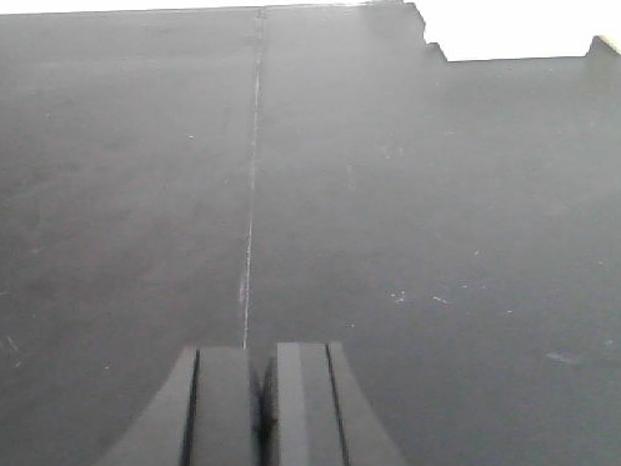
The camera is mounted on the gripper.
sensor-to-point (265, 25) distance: 27.1 inches
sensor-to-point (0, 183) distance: 17.0 inches
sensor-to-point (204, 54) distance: 24.6 inches
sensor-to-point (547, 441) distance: 10.5 inches
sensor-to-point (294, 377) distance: 3.9 inches
